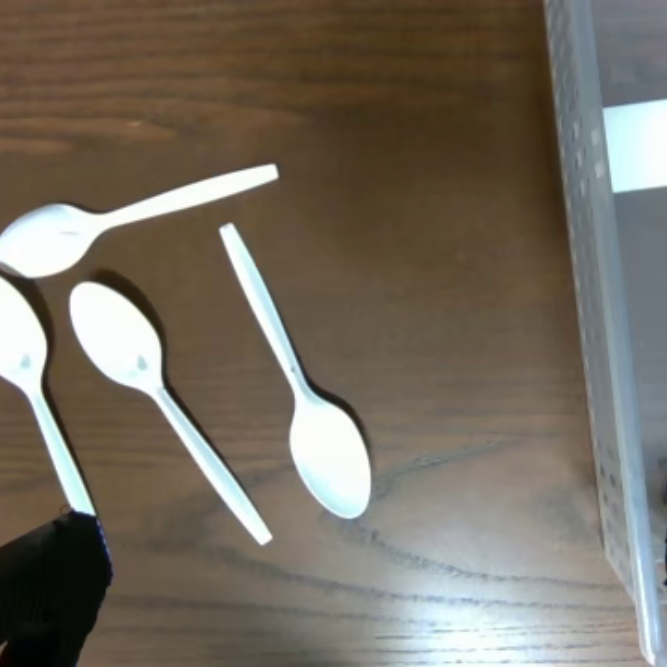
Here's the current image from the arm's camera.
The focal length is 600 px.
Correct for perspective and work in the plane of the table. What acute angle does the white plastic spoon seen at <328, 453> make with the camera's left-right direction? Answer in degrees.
61
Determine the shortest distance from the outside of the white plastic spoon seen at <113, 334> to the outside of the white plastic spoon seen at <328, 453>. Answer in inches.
1.4
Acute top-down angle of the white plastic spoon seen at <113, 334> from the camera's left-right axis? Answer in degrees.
47
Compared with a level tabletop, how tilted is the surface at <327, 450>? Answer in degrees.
7
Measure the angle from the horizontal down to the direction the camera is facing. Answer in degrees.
82
